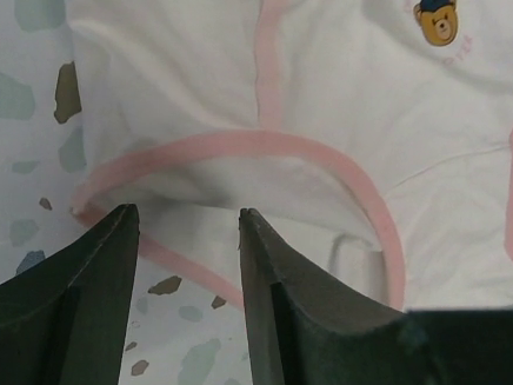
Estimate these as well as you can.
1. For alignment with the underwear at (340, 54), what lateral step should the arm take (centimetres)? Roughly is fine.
right: 6 centimetres
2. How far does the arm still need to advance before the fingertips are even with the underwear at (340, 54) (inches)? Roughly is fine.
2 inches
